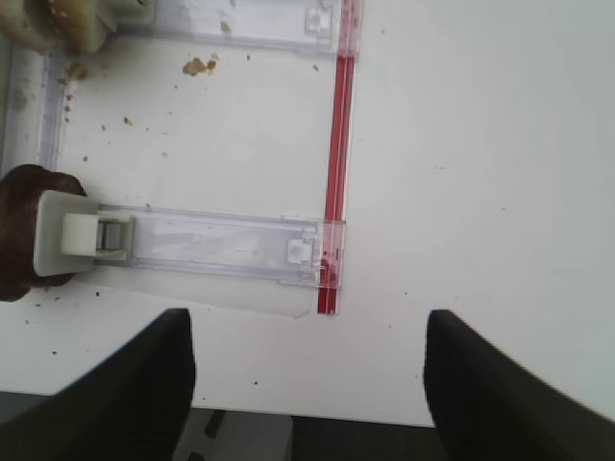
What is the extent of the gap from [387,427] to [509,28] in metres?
0.240

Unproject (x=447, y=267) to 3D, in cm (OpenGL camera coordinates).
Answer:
(7.8, -2.9, -26.8)

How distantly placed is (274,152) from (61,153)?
11.9 cm

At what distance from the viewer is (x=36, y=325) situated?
10.36 inches

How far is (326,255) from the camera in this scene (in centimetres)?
26.5

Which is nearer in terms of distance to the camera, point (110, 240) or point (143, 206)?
point (110, 240)

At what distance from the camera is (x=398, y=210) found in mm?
269

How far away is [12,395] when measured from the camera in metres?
0.265

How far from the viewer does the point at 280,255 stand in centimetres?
26.5

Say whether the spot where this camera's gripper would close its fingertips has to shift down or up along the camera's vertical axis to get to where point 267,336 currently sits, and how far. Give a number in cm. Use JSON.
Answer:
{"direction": "down", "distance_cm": 3.5}

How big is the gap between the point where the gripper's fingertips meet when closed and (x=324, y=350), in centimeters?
15.2

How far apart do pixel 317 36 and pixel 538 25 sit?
12.7 cm

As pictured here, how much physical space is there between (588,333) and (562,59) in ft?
0.517

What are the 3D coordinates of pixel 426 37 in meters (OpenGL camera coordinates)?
(0.067, 0.102, -0.271)

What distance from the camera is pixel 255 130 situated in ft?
0.882

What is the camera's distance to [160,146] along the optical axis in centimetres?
26.8

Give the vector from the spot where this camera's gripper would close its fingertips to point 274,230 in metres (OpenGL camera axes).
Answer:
(-0.020, 0.024, -0.147)

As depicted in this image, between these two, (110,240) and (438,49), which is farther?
(438,49)

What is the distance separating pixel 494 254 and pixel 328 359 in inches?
4.40

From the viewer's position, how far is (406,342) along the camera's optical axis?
0.873ft

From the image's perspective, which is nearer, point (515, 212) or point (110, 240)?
point (110, 240)

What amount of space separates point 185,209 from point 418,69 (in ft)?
0.510

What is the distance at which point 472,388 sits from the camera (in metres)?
0.090

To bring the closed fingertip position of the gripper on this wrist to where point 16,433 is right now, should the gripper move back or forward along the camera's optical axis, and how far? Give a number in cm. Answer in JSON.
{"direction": "back", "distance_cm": 5.2}

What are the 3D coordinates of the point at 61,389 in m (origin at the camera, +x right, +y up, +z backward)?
(-0.137, -0.096, -0.262)
